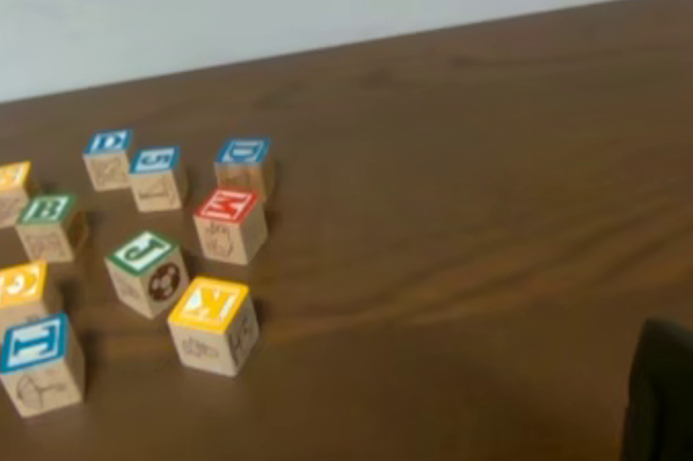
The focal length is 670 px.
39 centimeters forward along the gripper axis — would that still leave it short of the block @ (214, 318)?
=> no
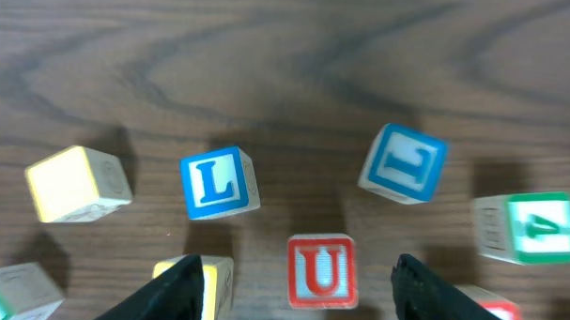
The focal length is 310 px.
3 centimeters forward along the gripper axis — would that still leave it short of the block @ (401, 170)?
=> yes
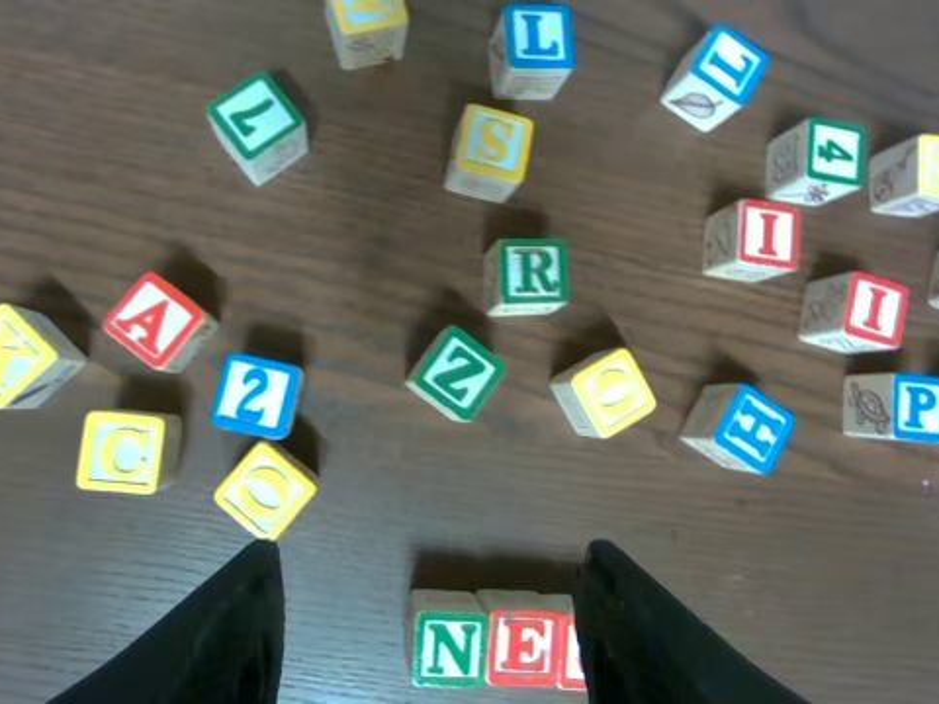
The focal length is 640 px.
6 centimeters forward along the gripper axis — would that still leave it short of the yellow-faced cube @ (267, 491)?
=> yes
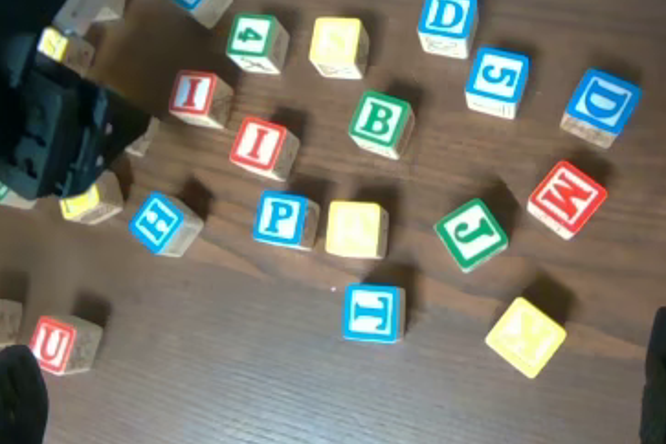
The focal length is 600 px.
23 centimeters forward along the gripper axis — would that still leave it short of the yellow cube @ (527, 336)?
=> no
